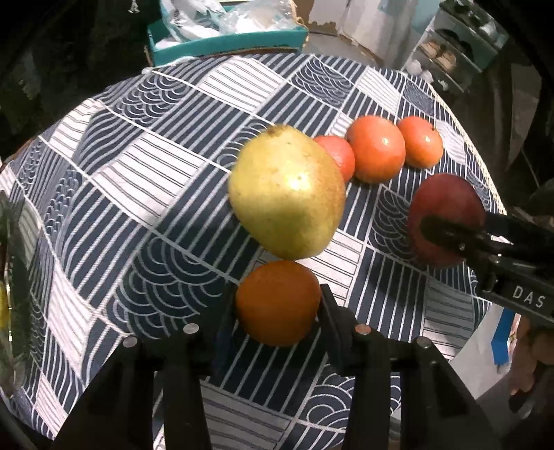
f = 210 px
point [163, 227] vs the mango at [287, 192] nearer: The mango at [287, 192].
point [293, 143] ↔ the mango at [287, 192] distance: 3 cm.
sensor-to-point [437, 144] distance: 17 cm.
